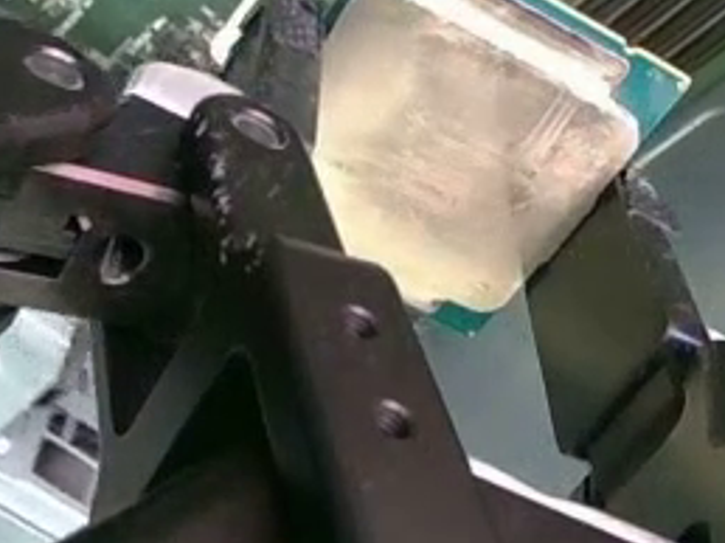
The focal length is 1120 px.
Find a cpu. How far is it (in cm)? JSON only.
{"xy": [465, 133], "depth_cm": 14.3}
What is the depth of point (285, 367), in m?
0.08
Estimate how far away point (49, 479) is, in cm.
31.4
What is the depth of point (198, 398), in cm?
9.3
